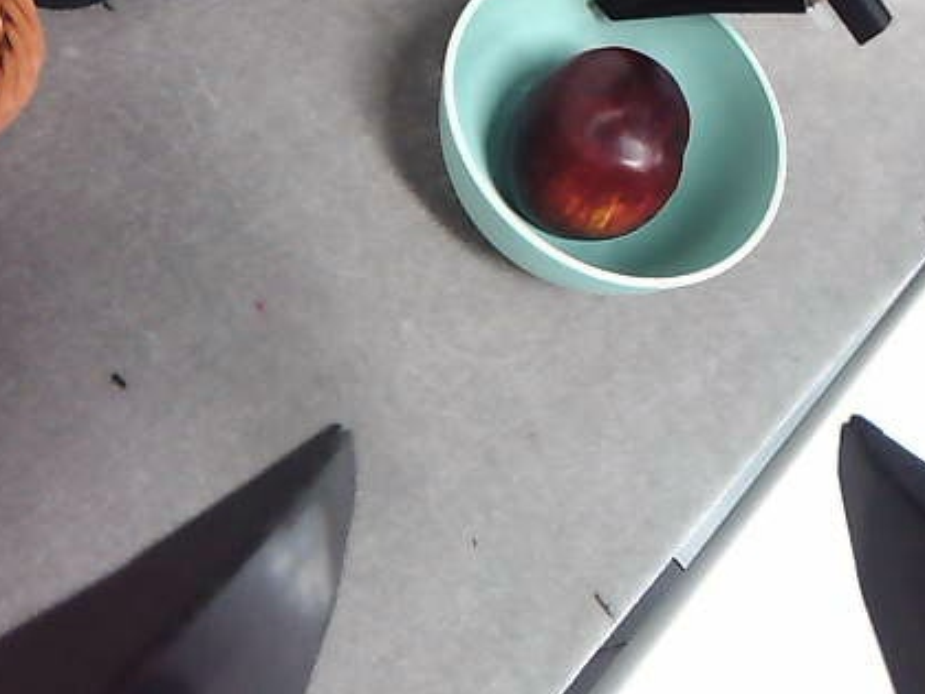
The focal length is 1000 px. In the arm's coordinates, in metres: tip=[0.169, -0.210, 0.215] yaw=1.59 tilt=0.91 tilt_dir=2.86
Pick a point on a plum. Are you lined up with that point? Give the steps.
Plum: pixel (606, 142)
Going straight down, the gripper lands at: (356, 622)
Gap right in the picture: about 0.053 m
Gap up in the picture: about 0.136 m
Picture right, in the arm's axes = (cos(yaw), sin(yaw)) = (cos(1.59), sin(1.59)) = (-0.019, 1.000)
Picture up, in the arm's axes = (-sin(yaw), cos(yaw)) = (-1.000, -0.019)
Move = gap right * picture right + gap up * picture up = 0.053 * (-0.019, 1.000) + 0.136 * (-1.000, -0.019) = (-0.137, 0.050) m
Target = tip + move = (0.169, -0.210) + (-0.137, 0.050) = (0.032, -0.160) m
Length of the move = sqrt((-0.137)^2 + 0.050^2) = 0.146 m
Lined up (within 0.02 m)? 0.146 >= 0.02, so no
